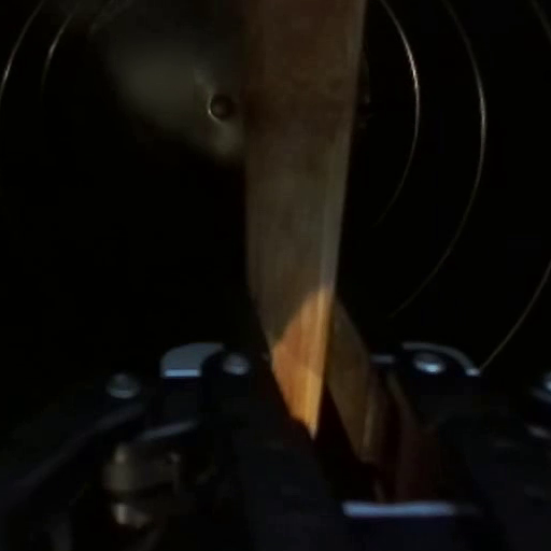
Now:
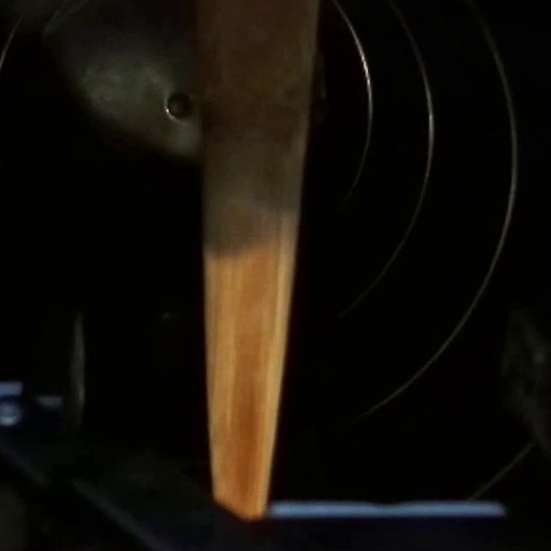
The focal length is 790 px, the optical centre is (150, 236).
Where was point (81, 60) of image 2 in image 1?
[126, 60]
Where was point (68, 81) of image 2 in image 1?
[112, 80]
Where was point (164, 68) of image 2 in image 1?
[207, 68]
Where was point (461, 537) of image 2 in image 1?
on the gripper
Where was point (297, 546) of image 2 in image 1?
on the gripper
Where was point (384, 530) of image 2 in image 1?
on the gripper
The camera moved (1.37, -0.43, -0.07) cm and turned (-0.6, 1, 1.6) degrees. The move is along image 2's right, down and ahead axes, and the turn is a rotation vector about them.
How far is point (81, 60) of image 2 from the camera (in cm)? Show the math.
Same point in image 1: (126, 60)
Lens distortion: small
Without the rotation = (126, 60) rotated by (0.6, -1, -1.6) degrees = (107, 52)
Disparity in x = 107 − 81 = 26 px
Pixels from centre = 107 − 150 = -43 px
Depth = (focal length × move right − pixels from centre × move ahead) / disparity = (790 × 1.37 − (-43) × (-0.07)) / 26 = (1082.3 − 3.01) / 26 = 1079.29 / 26 = 41.5 cm
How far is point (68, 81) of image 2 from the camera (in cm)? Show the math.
Same point in image 1: (112, 80)
Lens distortion: small
Without the rotation = (112, 80) rotated by (0.6, -1, -1.6) degrees = (94, 73)
Disparity in x = 94 − 68 = 26 px
Pixels from centre = 94 − 150 = -56 px
Depth = (focal length × move right − pixels from centre × move ahead) / disparity = (790 × 1.37 − (-56) × (-0.07)) / 26 = (1082.3 − 3.92) / 26 = 1078.38 / 26 = 41.5 cm
